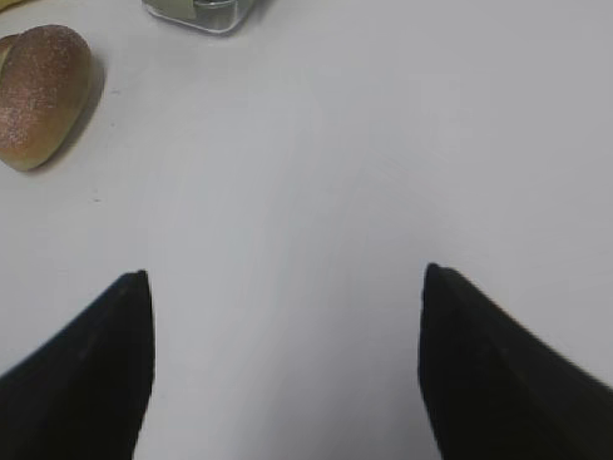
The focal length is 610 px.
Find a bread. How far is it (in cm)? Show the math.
Position in the image: (33, 85)
Endpoints: (35, 28), (35, 167)
Size in the image = 167 - 28 = 139 px
Actual size ~ 9.6 cm
Distance from the camera = focal length * actual size / size in the image = 610 * 9.6 / 139 = 42.1 cm
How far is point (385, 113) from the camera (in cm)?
43.9
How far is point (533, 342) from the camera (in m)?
0.091
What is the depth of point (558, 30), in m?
0.482
